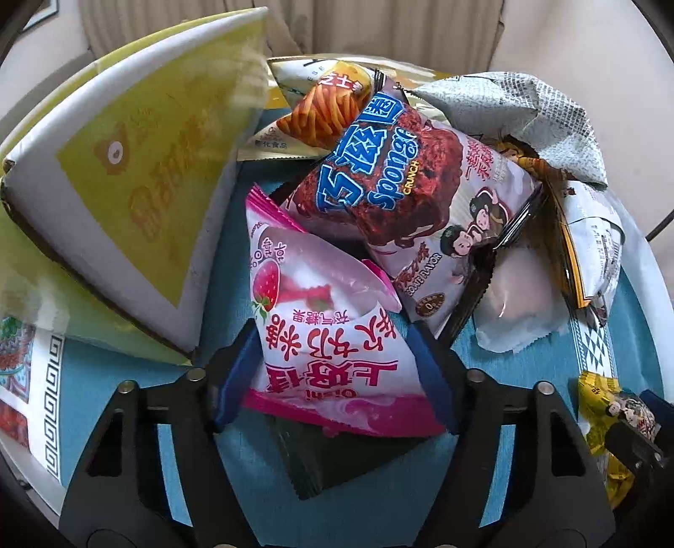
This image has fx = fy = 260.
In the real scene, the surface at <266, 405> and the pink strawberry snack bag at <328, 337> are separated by 3.9 cm, point to point.
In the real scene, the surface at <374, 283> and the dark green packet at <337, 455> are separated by 7.6 cm, point to point.
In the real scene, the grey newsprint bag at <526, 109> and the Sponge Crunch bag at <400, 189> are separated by 9.0 cm, point to point.
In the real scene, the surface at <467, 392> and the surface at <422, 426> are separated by 3.5 cm, point to point.
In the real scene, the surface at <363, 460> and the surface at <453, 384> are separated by 5.8 cm, point to point.
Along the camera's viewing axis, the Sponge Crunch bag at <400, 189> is 9.5 cm out.
